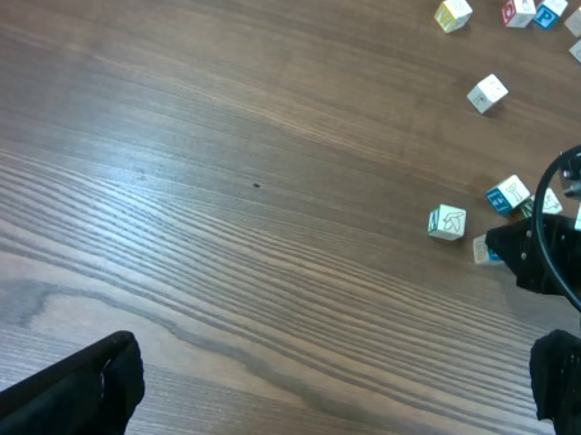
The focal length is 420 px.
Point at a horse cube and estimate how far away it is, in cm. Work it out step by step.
Position in the image: (517, 9)
Edges: (502, 11), (535, 11)
Size in the image = 535 - 502 = 33 px
True size ~ 4.2 cm
Depth = focal length * true size / size in the image = 420 * 4.2 / 33 = 53.5 cm
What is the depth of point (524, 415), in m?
0.428
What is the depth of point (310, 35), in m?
0.507
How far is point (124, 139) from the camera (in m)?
0.431
